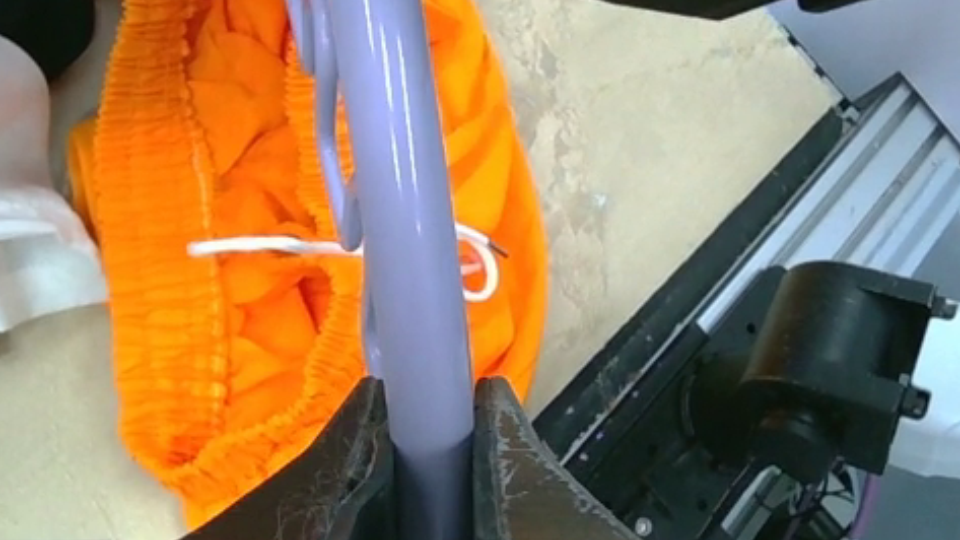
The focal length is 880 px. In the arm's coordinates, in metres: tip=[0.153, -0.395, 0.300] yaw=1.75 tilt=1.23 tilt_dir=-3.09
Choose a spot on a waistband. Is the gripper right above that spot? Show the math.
Waistband: pixel (147, 161)
Spot straight below the gripper: (255, 518)
Gap right in the picture ≈ -0.066 m
Gap up in the picture ≈ 0.142 m
Picture right, in the arm's axes = (cos(yaw), sin(yaw)) = (cos(1.75), sin(1.75)) = (-0.178, 0.984)
Picture up, in the arm's axes = (-sin(yaw), cos(yaw)) = (-0.984, -0.178)
Move = gap right × picture right + gap up × picture up = -0.066 × (-0.178, 0.984) + 0.142 × (-0.984, -0.178) = (-0.128, -0.090) m
Target = tip + move = (0.153, -0.395) + (-0.128, -0.090) = (0.025, -0.485) m
Length of the move = √((-0.128)² + (-0.090)²) = 0.156 m
Lined up (within 0.02 m)? 0.156 ≥ 0.02, so no
